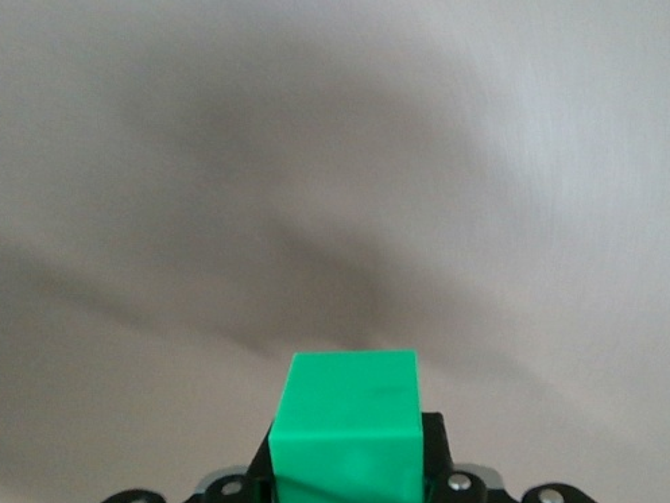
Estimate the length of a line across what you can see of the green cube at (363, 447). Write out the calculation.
Physical span ≈ 3.5 cm
Edge pixels: (271, 450), (422, 446)
Apparent span = √((422 - 271)² + (450 - 446)²) = 151 px
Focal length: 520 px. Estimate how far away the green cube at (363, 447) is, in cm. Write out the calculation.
Depth = focal length × physical span / apparent span = 520 × 3.5 / 151 = 12.1 cm
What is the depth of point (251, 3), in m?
0.181
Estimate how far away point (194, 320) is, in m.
0.215
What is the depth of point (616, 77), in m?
0.180
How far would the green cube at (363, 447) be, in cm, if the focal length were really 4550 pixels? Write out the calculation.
Depth = focal length × physical span / apparent span = 4550 × 3.5 / 151 = 105.5 cm
